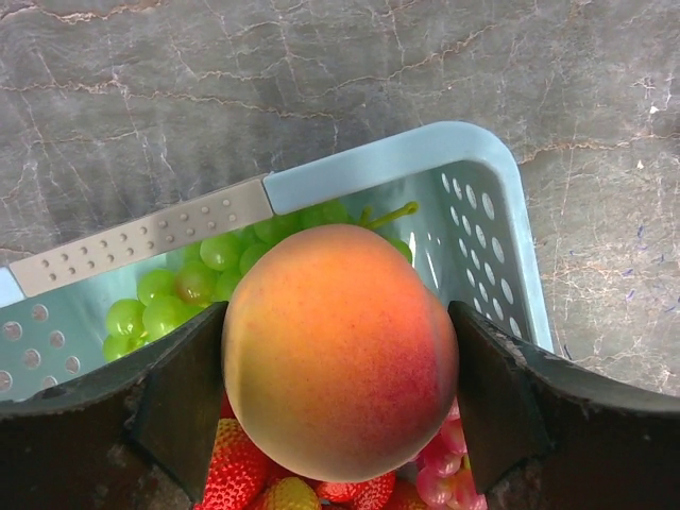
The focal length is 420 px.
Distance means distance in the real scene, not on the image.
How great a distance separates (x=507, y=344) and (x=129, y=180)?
0.584 ft

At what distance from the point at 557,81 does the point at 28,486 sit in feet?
0.690

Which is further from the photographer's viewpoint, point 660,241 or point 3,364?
point 660,241

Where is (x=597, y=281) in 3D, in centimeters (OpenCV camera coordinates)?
(12.8, 1.4, 20.9)

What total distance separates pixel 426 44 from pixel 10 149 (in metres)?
0.194

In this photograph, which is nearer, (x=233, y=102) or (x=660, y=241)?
(x=233, y=102)

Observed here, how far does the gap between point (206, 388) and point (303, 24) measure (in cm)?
14.6

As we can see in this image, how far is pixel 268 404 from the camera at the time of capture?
0.336 feet

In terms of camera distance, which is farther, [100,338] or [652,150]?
[100,338]

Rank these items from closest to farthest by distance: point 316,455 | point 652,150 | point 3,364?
point 316,455 < point 3,364 < point 652,150

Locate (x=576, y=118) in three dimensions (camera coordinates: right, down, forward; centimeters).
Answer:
(10.2, -6.1, 18.3)

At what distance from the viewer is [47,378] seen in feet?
0.601

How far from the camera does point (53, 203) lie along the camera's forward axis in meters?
0.197

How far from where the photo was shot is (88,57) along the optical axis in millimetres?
176

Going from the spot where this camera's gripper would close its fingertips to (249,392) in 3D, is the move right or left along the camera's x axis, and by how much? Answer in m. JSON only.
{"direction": "left", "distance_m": 0.022}

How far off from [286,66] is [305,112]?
20 mm

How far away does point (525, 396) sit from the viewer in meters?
0.081

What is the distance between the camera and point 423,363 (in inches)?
4.13

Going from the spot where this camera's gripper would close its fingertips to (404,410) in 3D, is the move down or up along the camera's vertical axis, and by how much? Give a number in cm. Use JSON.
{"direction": "down", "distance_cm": 2.0}

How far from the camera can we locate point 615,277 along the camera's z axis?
208mm

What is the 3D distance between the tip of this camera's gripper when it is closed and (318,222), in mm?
40

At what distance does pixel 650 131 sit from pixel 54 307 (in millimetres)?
289

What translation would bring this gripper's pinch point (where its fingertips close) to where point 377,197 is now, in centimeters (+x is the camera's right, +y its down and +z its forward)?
(1.7, -4.5, 4.0)

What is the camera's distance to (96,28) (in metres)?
0.172

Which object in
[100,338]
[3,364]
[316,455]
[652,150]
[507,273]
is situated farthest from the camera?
[100,338]

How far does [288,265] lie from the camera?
0.359ft

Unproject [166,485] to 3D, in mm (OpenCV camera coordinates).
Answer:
(-38, 49, 87)
